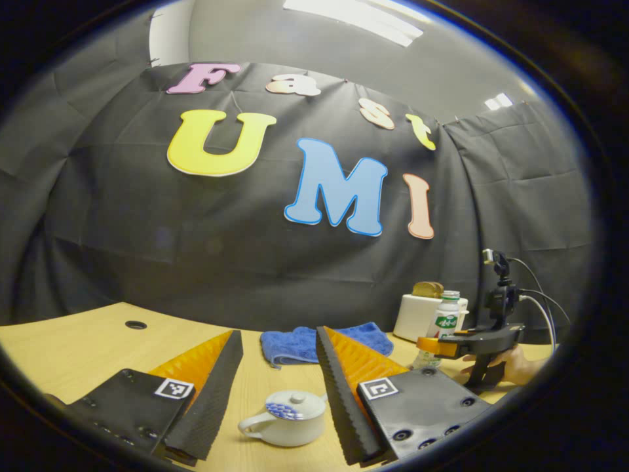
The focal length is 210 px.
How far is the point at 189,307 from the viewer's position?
501 mm

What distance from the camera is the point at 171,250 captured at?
48.9 cm

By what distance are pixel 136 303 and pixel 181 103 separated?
0.82 meters

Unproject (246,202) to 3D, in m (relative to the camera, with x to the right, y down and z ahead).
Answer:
(-0.193, -0.111, 0.575)

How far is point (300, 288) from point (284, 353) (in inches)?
10.04

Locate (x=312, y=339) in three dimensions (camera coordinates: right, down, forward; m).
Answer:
(0.003, 0.298, 0.485)

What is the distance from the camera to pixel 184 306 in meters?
0.50

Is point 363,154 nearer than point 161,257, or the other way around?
point 161,257

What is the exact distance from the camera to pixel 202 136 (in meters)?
0.54

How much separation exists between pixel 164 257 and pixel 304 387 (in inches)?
20.16

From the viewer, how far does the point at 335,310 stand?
64.1 centimetres

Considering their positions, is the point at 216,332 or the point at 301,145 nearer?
the point at 216,332

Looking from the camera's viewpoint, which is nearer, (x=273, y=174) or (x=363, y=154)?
(x=273, y=174)

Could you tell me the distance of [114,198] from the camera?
0.40 metres

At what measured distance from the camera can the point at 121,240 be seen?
1.370ft

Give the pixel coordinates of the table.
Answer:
(80, 347)

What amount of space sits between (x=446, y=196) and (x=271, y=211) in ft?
2.88

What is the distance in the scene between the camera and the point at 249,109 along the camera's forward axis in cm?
62.1
